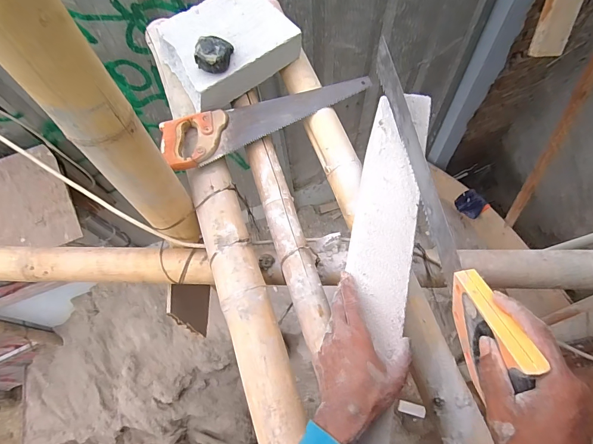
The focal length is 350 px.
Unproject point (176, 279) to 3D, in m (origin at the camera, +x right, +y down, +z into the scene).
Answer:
(-0.257, 0.124, 0.757)

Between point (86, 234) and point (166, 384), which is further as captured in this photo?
point (166, 384)

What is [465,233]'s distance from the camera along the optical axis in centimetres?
251.8

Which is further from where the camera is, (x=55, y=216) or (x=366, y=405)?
(x=55, y=216)

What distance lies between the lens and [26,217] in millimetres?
1256

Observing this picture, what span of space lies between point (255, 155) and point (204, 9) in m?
0.338

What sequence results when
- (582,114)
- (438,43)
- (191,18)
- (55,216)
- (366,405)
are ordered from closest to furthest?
(366,405) < (191,18) < (55,216) < (438,43) < (582,114)

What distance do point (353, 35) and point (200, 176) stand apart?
1.083 m

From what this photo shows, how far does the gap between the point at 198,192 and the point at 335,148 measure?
29.6cm

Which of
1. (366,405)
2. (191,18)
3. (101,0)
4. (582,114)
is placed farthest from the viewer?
(582,114)

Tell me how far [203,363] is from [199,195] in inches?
68.82

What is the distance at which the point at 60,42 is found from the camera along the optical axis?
0.391 m

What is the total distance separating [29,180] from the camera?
4.164 ft

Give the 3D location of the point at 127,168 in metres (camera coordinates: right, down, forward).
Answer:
(-0.259, -0.082, 0.547)

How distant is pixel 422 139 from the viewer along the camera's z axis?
497 mm

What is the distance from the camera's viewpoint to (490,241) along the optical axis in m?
2.373

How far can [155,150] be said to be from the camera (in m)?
0.591

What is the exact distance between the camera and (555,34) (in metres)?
1.096

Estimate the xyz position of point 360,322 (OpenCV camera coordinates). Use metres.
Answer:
(0.073, 0.114, 0.390)

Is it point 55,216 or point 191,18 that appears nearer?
point 191,18

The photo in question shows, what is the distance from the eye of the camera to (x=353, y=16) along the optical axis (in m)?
1.382

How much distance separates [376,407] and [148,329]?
2155mm

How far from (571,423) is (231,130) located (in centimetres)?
69.2
